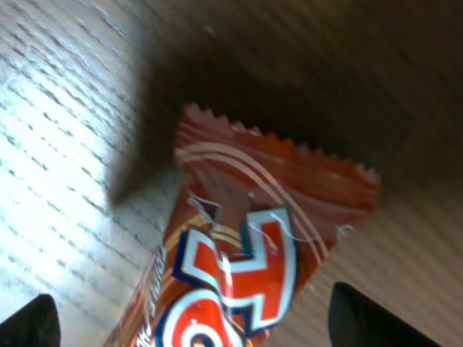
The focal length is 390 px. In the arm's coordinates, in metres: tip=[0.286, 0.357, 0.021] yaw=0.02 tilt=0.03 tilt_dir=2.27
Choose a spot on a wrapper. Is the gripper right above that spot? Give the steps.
Wrapper: at (275, 198)
Spot straight below the gripper: (183, 311)
Offset right in the picture ~ 0.022 m
Offset up in the picture ~ 0.030 m
Picture right, in the arm's axes = (cos(yaw), sin(yaw)) = (cos(0.02), sin(0.02)) = (1.000, 0.020)
Picture up, in the arm's axes = (-sin(yaw), cos(yaw)) = (-0.020, 1.000)
Move = offset right * picture right + offset up * picture up = 0.022 * (1.000, 0.020) + 0.030 * (-0.020, 1.000) = (0.021, 0.030) m
Goal = tip + move = (0.286, 0.357) + (0.021, 0.030) = (0.307, 0.387) m
Distance to move = sqrt(0.021**2 + 0.030**2) = 0.037 m
Lined up (within 0.02 m)? 0.037 >= 0.02, so no
